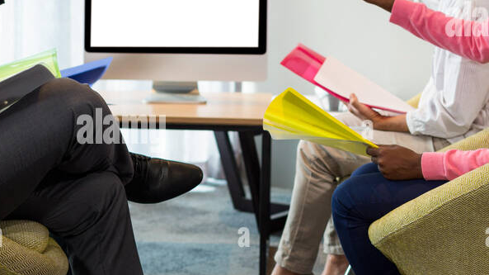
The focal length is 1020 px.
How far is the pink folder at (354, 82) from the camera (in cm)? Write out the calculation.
Opposite edges: (294, 47), (404, 113)
Physical size ≈ 33.8 cm
Apparent size = √((404 − 294)² + (113 − 47)²) = 128 px
Depth = focal length × physical size ÷ apparent size = 1020 × 33.8 ÷ 128 = 269.3 cm
